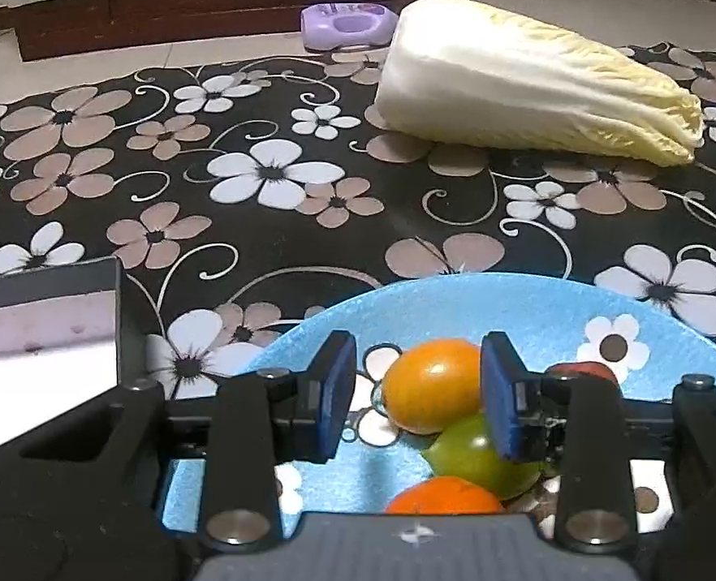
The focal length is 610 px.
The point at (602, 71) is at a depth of 31.3 cm.
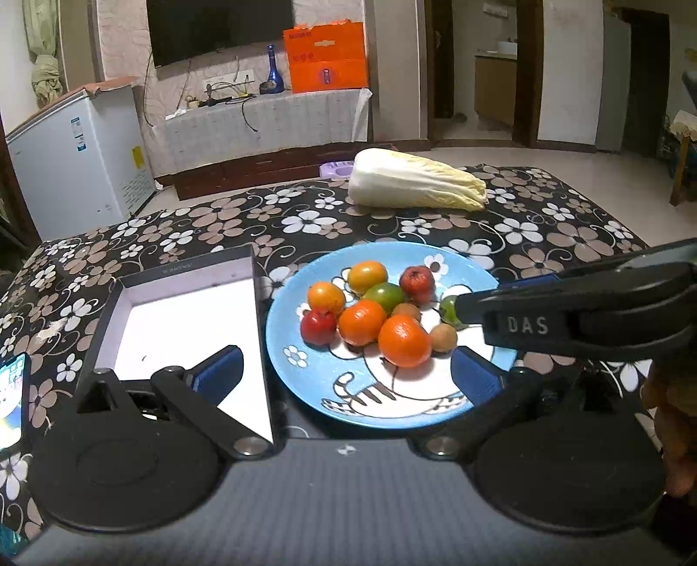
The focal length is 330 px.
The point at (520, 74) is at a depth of 207.4 cm.
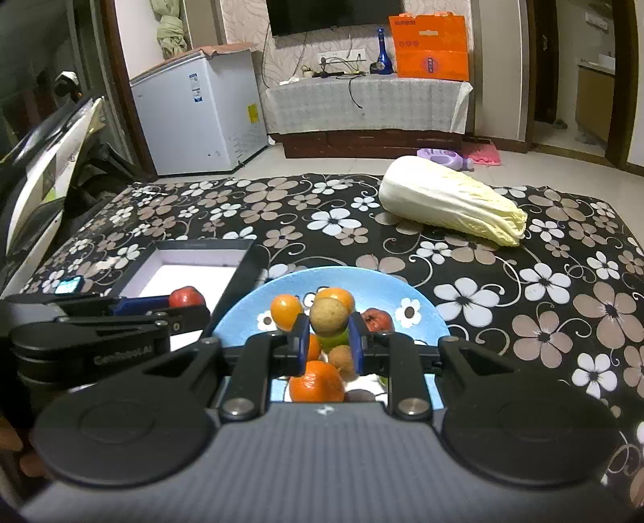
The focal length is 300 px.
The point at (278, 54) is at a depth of 190.4 cm.
